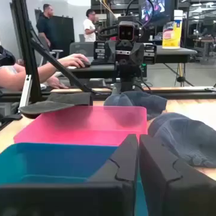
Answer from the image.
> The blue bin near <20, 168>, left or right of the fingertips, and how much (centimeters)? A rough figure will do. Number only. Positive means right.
-19
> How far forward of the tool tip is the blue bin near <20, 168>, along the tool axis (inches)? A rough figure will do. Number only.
7
